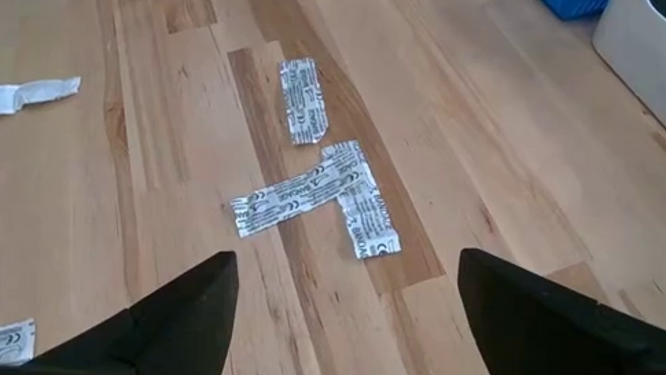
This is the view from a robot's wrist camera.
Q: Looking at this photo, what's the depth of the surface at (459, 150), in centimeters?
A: 31.5 cm
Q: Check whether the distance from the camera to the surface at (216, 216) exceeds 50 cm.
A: No
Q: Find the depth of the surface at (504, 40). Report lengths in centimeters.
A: 37.1 cm
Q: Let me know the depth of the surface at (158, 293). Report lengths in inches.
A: 3.1 in
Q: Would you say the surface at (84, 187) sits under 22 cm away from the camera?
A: No
